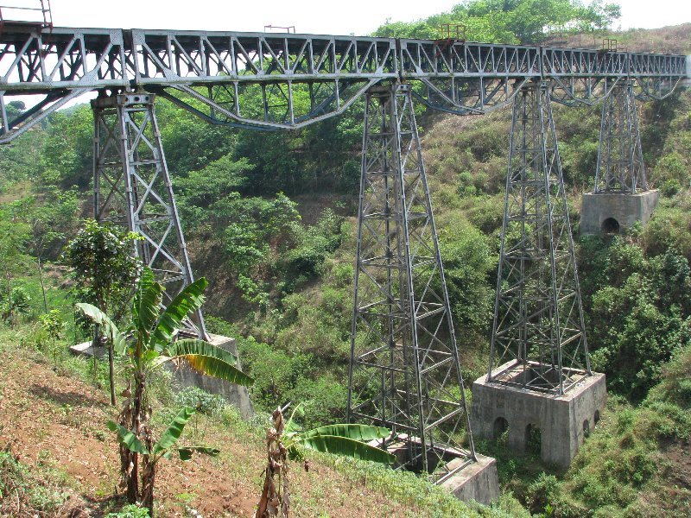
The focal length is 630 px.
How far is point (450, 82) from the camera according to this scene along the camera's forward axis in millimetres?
15641

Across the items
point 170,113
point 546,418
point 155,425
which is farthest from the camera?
point 170,113

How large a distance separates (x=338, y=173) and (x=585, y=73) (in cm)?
1647

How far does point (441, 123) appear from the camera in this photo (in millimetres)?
36875

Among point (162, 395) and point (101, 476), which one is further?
point (162, 395)

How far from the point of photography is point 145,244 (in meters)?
11.3

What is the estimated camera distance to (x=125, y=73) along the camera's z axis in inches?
399

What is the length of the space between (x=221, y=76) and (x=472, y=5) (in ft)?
140

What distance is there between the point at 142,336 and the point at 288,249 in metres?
22.0

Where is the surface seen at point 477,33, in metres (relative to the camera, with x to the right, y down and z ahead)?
(7.96, -13.64, 37.88)

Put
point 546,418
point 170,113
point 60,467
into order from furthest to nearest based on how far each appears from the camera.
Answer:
point 170,113
point 546,418
point 60,467

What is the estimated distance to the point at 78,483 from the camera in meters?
7.47

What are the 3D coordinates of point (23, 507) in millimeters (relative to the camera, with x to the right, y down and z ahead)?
(-3277, 2529, 6387)

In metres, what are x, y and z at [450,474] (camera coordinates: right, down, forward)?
(2.26, 4.64, 13.51)

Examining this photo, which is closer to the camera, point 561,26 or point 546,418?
point 546,418

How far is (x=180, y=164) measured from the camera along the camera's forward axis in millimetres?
35750

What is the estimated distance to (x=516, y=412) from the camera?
694 inches

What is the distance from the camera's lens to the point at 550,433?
56.3 ft

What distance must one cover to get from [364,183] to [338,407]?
835 centimetres

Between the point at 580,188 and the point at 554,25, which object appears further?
the point at 554,25

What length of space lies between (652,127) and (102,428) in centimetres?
2956

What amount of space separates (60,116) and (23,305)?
1558 inches

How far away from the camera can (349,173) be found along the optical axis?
33.1 metres
